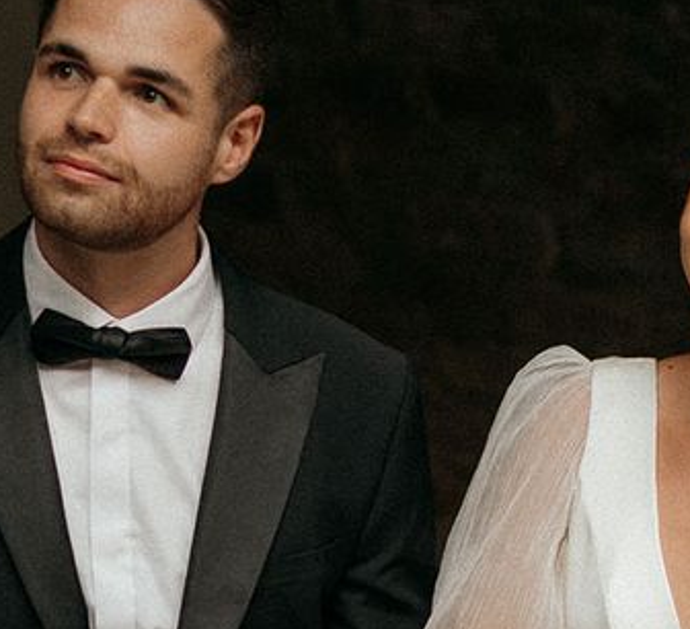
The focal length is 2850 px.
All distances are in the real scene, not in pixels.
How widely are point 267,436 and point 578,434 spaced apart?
36cm

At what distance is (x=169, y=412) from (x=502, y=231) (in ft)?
8.27

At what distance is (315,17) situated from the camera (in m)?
5.79

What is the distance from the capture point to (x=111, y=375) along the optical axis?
329 cm

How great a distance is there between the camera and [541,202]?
222 inches

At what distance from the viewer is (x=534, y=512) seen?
3.27 meters

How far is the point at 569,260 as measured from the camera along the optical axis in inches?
223

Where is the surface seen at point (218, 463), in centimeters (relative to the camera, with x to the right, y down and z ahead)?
(-14, 17, 327)

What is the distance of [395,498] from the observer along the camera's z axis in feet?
11.1

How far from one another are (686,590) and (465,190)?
270 cm

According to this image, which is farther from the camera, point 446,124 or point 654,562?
point 446,124

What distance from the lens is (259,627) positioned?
10.7 feet

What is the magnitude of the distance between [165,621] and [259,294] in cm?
44

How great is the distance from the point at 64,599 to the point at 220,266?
0.48 m

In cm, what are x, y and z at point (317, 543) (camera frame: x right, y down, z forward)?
(-3, 27, 330)

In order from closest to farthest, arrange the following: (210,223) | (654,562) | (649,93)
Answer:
(654,562), (649,93), (210,223)

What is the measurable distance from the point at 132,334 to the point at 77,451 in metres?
0.15

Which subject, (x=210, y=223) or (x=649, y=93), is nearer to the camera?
(x=649, y=93)

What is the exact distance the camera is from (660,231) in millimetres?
5427

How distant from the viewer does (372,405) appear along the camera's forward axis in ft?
11.1

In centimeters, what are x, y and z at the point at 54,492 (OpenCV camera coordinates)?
(-33, 20, 322)

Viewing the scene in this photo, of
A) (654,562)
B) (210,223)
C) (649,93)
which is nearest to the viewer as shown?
(654,562)
